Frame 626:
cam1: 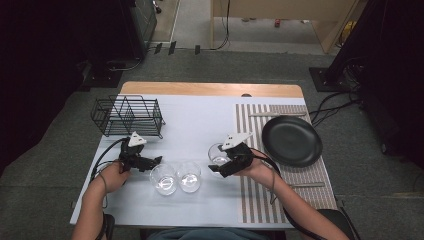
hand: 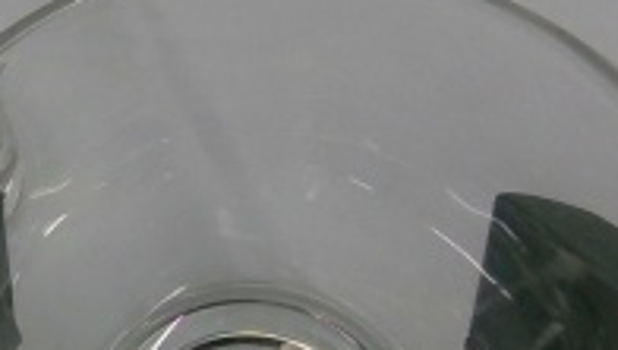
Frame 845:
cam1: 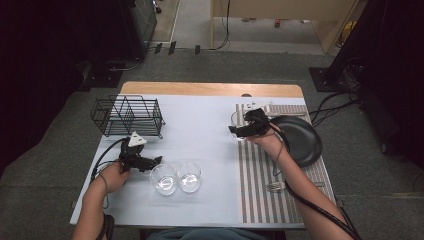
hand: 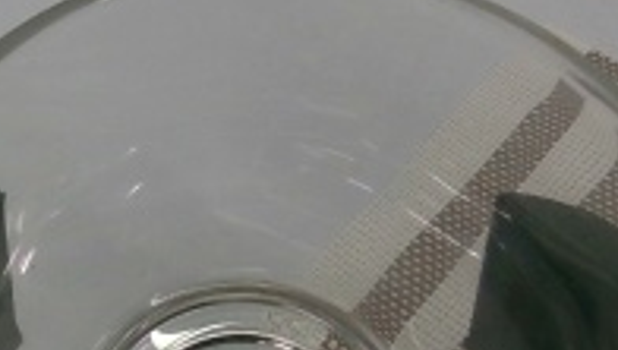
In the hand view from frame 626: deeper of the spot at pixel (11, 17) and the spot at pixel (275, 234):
the spot at pixel (11, 17)
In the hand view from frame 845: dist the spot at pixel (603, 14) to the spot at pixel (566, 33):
1.4 centimetres
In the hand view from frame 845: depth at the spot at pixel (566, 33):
21.4 centimetres
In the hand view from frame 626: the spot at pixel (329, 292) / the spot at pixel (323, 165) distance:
2.7 centimetres
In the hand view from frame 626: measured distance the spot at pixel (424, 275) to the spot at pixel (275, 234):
2.9 centimetres
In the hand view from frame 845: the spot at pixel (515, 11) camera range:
21.8 centimetres
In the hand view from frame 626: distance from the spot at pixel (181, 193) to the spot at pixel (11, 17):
10.6 centimetres
